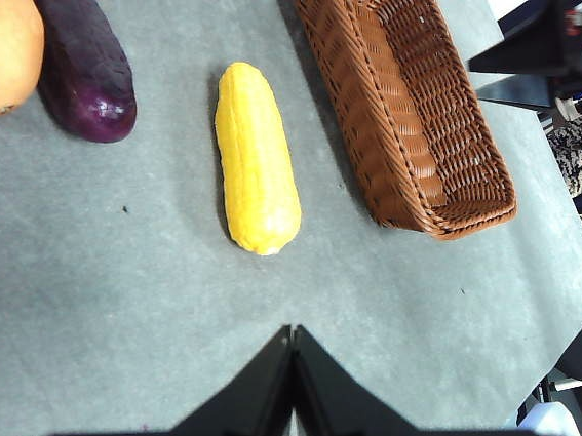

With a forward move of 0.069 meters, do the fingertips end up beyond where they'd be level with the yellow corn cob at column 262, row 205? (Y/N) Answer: N
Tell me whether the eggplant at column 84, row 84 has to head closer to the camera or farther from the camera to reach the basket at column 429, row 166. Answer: farther
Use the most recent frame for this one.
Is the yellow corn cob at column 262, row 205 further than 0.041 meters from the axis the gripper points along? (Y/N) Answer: N
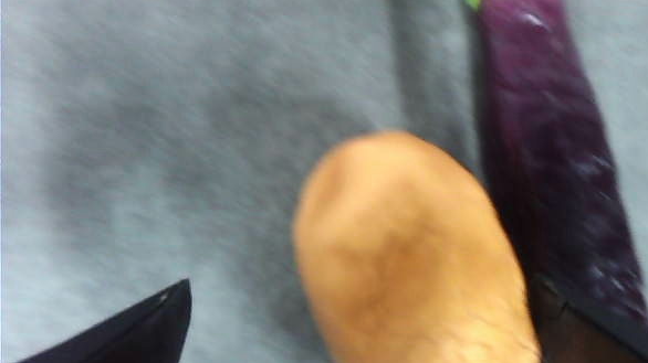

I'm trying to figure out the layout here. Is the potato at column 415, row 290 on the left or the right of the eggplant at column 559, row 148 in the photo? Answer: left
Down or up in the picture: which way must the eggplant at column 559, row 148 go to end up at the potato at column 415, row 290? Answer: down
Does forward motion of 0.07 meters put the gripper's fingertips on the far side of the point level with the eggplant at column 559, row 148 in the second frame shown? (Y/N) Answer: Y
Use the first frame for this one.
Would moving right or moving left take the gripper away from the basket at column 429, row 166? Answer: left
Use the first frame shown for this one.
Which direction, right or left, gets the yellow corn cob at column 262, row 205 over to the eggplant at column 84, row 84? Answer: left
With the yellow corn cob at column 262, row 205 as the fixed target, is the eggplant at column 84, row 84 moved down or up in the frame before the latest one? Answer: down
